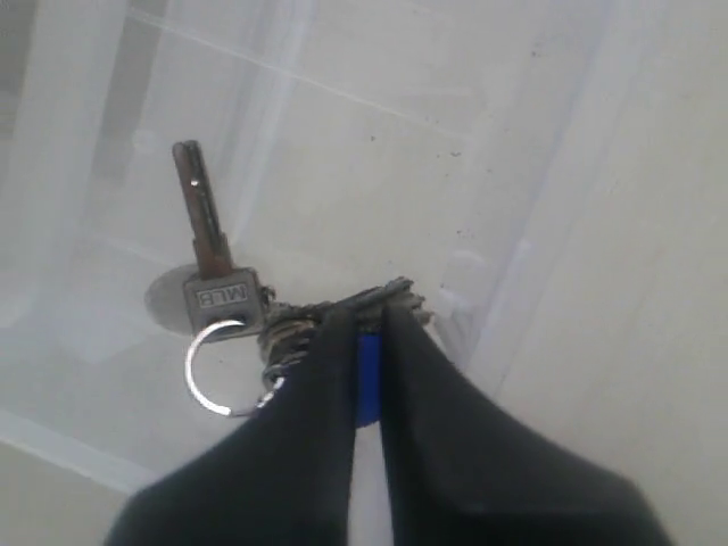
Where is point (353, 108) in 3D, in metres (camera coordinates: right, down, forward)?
(-0.004, -0.067, 0.270)

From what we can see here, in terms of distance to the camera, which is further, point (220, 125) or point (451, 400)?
point (220, 125)

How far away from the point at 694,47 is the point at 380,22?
14.5cm

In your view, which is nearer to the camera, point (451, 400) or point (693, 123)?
point (451, 400)

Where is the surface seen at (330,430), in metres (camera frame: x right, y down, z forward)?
(-0.005, 0.026, 0.081)

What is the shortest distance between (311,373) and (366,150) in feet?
0.62

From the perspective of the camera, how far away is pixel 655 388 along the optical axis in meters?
0.28

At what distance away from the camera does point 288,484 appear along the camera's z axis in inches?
2.45

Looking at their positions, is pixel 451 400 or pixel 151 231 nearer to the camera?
pixel 451 400

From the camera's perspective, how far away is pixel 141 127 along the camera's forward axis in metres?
0.26

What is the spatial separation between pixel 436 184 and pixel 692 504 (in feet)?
0.66

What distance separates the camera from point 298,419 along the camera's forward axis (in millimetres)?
80

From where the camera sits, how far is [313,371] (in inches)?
3.82

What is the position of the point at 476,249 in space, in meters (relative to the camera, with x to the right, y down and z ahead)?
(0.054, 0.001, 0.267)

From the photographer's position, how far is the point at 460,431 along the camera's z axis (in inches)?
2.93

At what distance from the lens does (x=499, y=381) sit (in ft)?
0.93

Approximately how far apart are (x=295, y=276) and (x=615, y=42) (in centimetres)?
19.0

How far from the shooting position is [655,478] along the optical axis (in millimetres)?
279

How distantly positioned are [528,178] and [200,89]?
157 mm

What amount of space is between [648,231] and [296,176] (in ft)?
0.57

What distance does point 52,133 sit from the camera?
0.843ft
